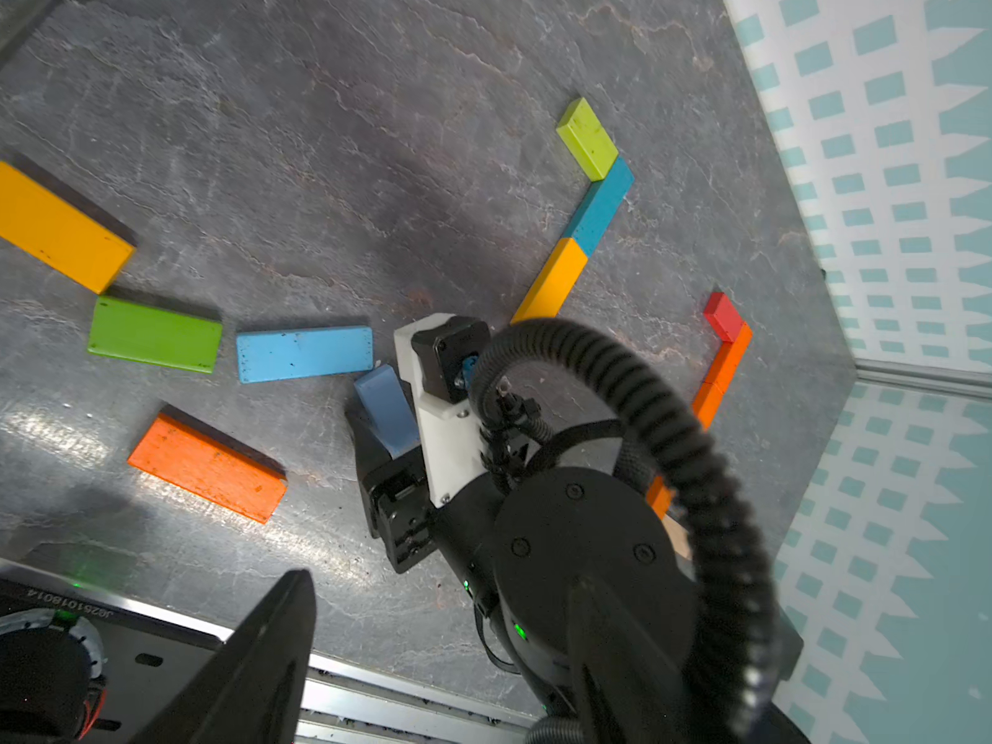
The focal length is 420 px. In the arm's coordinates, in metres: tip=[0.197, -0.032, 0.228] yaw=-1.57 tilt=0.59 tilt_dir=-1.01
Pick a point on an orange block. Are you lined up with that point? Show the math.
Orange block: pixel (174, 453)
Spot straight below the gripper: (278, 391)
Error right in the picture ≈ -0.063 m
Error up in the picture ≈ -0.025 m
Picture right, in the arm's axes = (cos(yaw), sin(yaw)) = (cos(-1.57), sin(-1.57)) = (0.001, -1.000)
Picture up, in the arm's axes = (-sin(yaw), cos(yaw)) = (1.000, 0.001)
Move = error right · picture right + error up · picture up = -0.063 · (0.001, -1.000) + (-0.025) · (1.000, 0.001) = (-0.025, 0.063) m
Target = tip + move = (0.197, -0.032) + (-0.025, 0.063) = (0.172, 0.031) m
Distance to move = √((-0.025)² + 0.063²) = 0.068 m
Lined up (within 0.02 m)? 0.068 ≥ 0.02, so no
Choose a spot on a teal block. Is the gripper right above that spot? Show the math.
Teal block: pixel (588, 225)
Spot straight below the gripper: (278, 391)
Error right in the picture ≈ 0.268 m
Error up in the picture ≈ 0.115 m
Picture right, in the arm's axes = (cos(yaw), sin(yaw)) = (cos(-1.57), sin(-1.57)) = (0.001, -1.000)
Picture up, in the arm's axes = (-sin(yaw), cos(yaw)) = (1.000, 0.001)
Move = error right · picture right + error up · picture up = 0.268 · (0.001, -1.000) + 0.115 · (1.000, 0.001) = (0.115, -0.268) m
Target = tip + move = (0.197, -0.032) + (0.115, -0.268) = (0.312, -0.300) m
Distance to move = √(0.115² + (-0.268)²) = 0.292 m
Lined up (within 0.02 m)? 0.292 ≥ 0.02, so no
